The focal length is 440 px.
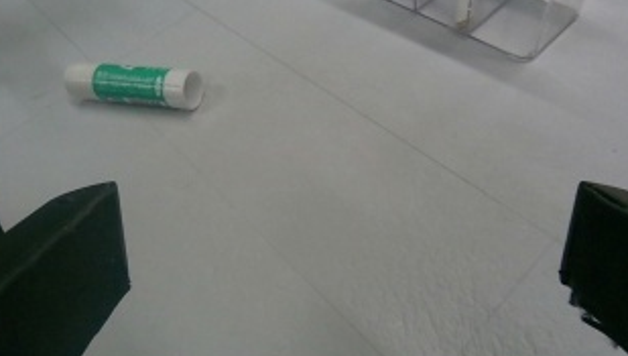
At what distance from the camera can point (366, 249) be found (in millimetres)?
215

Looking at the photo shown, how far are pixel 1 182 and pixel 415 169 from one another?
10.36 inches

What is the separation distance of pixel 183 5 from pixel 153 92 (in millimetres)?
123

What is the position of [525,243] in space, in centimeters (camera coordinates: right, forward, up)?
(9.6, 20.4, -3.0)

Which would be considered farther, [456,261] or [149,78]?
[149,78]

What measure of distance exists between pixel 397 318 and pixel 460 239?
1.90 inches

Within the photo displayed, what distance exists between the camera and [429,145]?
0.793ft

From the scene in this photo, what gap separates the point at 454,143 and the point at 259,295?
130 millimetres

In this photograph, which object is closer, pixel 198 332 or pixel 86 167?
pixel 198 332

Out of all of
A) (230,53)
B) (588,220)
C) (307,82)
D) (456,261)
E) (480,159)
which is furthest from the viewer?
(230,53)

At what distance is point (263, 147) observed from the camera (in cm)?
26.1

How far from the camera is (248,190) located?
0.246m

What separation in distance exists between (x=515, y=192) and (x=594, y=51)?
0.112m

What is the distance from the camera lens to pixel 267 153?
0.845 ft

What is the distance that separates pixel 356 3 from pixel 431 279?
21.3 centimetres

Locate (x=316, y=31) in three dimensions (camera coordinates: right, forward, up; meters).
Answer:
(0.001, 0.312, 0.104)

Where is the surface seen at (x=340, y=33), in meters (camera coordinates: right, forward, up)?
(0.018, 0.306, 0.101)

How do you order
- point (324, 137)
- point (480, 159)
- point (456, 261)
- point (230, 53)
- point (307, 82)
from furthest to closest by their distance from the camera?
point (230, 53) → point (307, 82) → point (324, 137) → point (480, 159) → point (456, 261)

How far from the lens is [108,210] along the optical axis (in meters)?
0.080

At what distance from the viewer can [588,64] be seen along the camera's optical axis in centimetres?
25.5

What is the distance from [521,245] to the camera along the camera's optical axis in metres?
0.204

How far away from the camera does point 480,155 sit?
0.765ft

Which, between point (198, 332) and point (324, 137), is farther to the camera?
point (324, 137)
